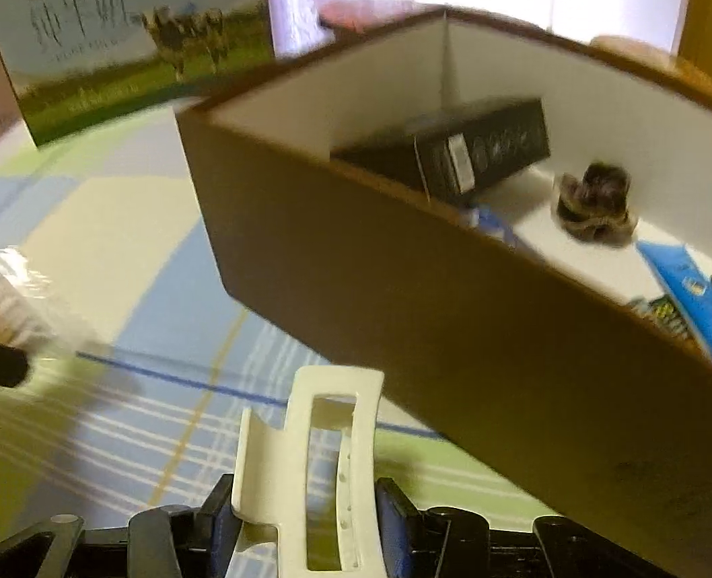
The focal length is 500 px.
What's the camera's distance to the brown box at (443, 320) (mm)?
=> It's about 173 millimeters away.
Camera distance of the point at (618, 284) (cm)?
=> About 29.2 centimeters from the camera.
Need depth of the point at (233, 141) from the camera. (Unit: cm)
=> The depth is 19.0 centimeters.
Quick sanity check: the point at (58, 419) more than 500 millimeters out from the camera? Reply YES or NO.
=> NO
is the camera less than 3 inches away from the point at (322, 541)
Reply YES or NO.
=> NO
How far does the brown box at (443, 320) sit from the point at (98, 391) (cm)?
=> About 18.8 centimeters, straight-line.
